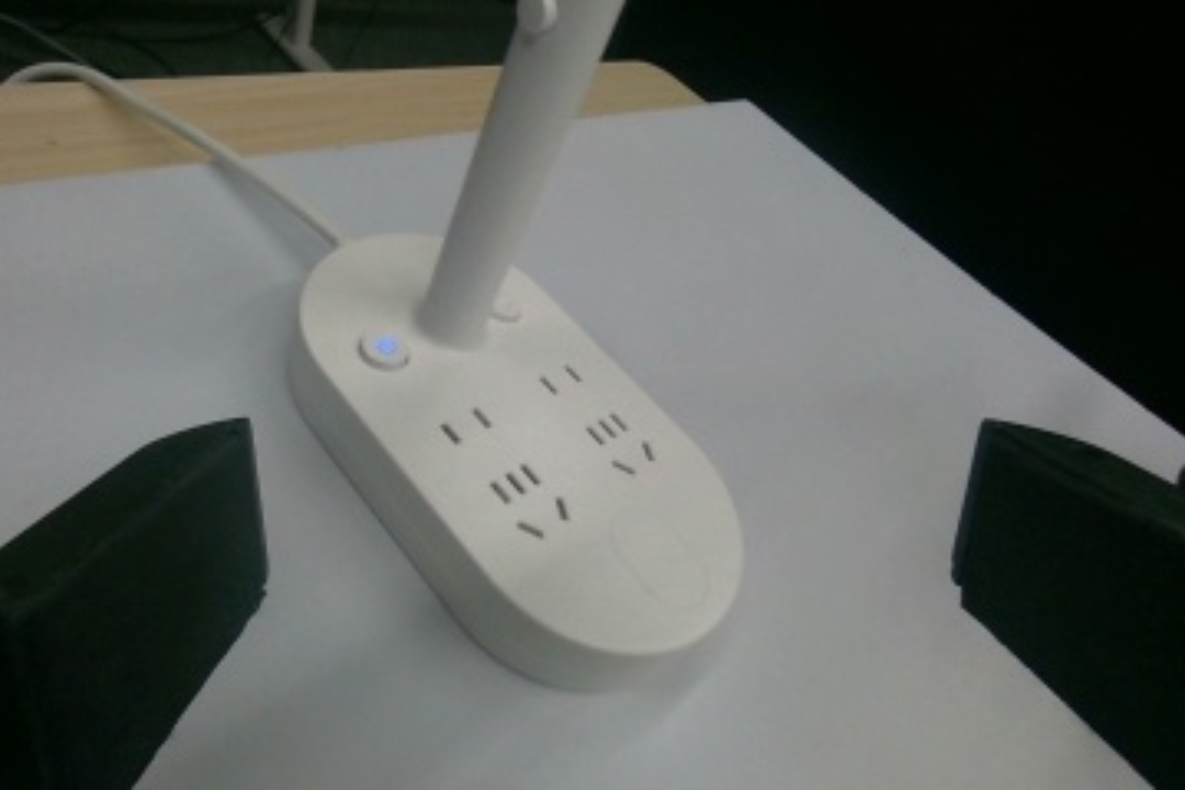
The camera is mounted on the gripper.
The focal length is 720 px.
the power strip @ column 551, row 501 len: 17 centimeters
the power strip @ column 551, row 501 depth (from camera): 21 centimeters
